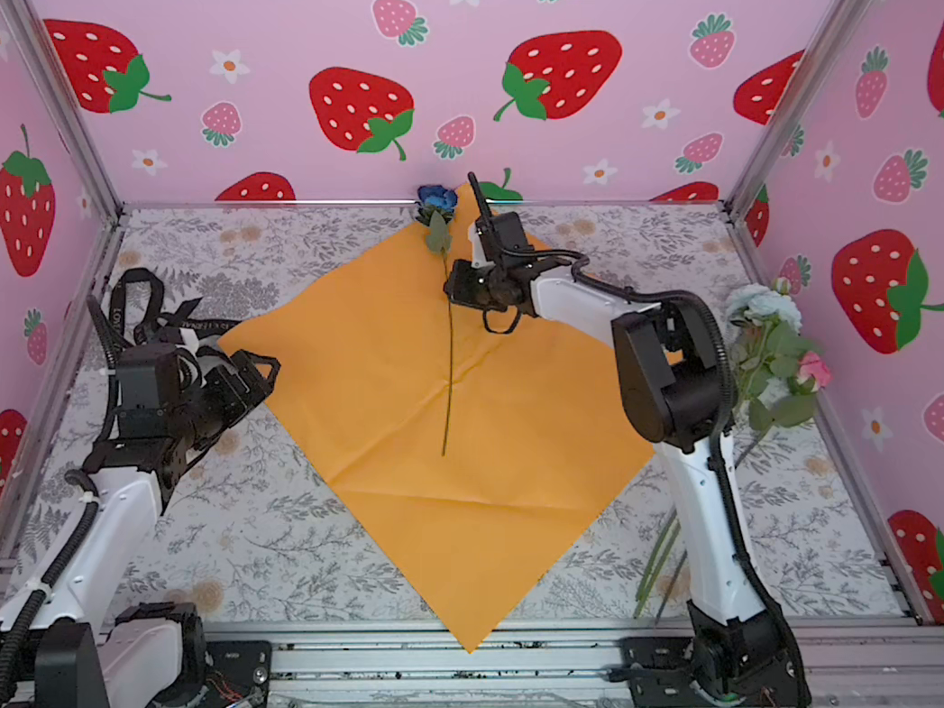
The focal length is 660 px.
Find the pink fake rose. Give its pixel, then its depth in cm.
(812, 373), 96.1 cm
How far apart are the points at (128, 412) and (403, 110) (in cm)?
68.6
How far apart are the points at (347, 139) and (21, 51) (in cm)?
52.0
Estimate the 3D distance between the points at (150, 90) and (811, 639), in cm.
121.4
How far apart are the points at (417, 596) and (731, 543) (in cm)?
36.9
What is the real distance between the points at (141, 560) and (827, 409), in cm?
102.9
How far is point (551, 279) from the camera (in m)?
0.800
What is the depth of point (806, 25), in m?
1.008
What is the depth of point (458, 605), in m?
0.803
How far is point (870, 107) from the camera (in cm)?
94.0
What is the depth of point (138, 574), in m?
0.830
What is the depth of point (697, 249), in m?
1.186
